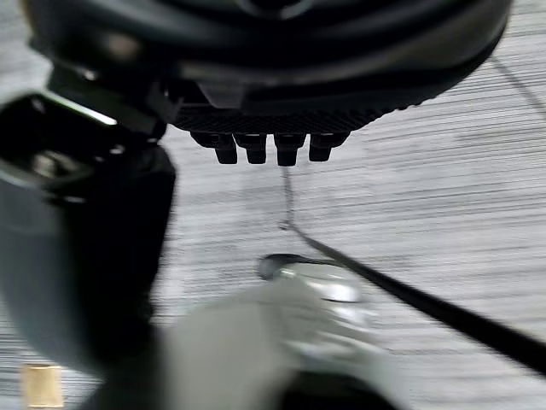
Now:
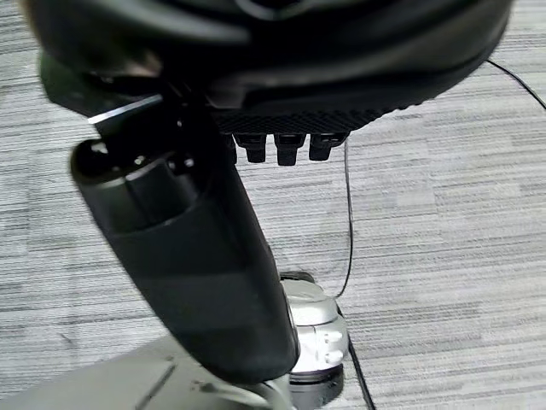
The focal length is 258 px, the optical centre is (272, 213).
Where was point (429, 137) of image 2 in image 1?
hidden
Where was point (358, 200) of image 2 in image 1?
hidden
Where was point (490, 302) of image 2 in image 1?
[409, 259]
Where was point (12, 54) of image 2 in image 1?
[8, 46]
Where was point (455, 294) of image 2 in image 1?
[373, 250]
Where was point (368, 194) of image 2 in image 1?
hidden
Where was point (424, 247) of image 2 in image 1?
[345, 204]
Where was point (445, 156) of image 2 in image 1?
hidden
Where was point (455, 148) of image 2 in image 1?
hidden
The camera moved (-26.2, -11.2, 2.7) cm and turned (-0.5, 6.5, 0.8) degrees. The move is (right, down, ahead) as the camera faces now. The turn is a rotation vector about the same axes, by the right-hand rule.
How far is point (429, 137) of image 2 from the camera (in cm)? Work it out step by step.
In image 1: hidden, so can't triangulate
Depth by eye ≈ 65.0 cm
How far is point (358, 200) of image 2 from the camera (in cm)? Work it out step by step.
In image 1: hidden, so can't triangulate
Depth by eye ≈ 64.2 cm
